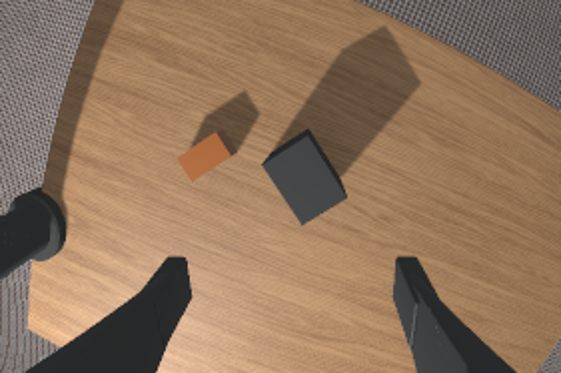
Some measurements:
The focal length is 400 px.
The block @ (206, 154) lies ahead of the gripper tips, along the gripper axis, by 24.3 centimeters.
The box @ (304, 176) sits 19.1 centimeters from the gripper's fingertips.
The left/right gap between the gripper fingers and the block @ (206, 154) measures 9.7 centimeters to the left.
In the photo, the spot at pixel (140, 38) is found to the left of the gripper.
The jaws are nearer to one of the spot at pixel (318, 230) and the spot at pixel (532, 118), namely the spot at pixel (318, 230).
